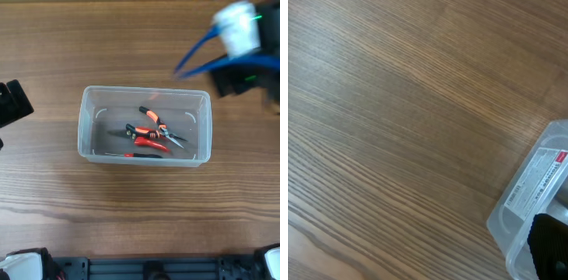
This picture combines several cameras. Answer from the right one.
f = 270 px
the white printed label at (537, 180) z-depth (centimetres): 27.6
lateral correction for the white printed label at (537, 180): right
